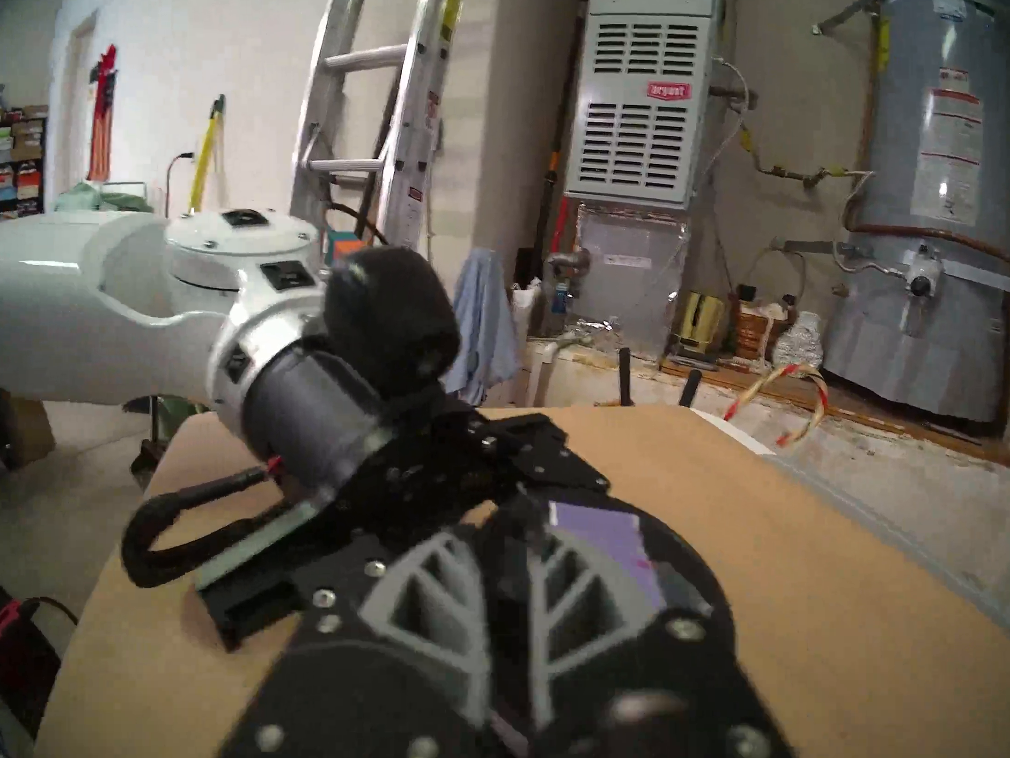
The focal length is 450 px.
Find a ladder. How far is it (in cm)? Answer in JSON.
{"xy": [411, 137], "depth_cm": 107.8}
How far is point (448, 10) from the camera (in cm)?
102.6
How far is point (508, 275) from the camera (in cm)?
166.0
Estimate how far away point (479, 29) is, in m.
1.199
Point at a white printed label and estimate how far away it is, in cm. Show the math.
Position in the image: (612, 258)
Edge pixels: (602, 258), (652, 264)
Size in pixels = √((652 - 602)² + (264 - 258)²) = 50 px
True size ≈ 15.8 cm
Distance = focal length × true size / size in pixels = 450 × 15.8 / 50 = 142.2 cm
